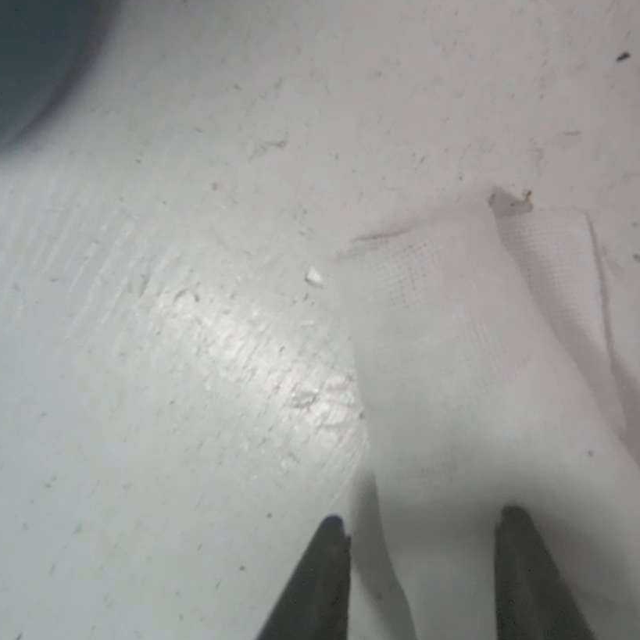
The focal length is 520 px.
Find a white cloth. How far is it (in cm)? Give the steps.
Position in the image: (470, 296)
Endpoints: (377, 489), (622, 416)
Span in pixels = sqrt((622 - 377)^2 + (489 - 416)^2) = 256 px
True span: about 4.5 cm
Depth = focal length * true span / span in pixels = 520 * 4.5 / 256 = 9.1 cm
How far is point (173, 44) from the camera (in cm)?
10.2
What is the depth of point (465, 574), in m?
0.091
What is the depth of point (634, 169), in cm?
9.2
